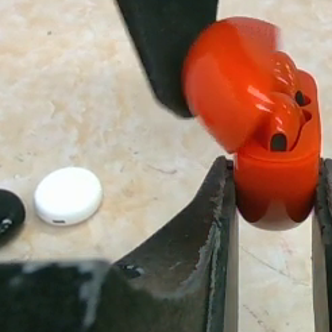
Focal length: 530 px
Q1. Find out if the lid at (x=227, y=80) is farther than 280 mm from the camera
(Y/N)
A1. N.

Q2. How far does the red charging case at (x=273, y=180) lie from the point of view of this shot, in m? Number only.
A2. 0.111

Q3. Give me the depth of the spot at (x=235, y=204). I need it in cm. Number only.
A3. 12.9

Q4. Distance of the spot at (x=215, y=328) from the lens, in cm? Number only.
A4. 9.8

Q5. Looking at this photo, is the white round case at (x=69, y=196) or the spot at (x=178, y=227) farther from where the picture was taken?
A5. white round case at (x=69, y=196)

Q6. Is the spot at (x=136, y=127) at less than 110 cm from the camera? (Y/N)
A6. Y.

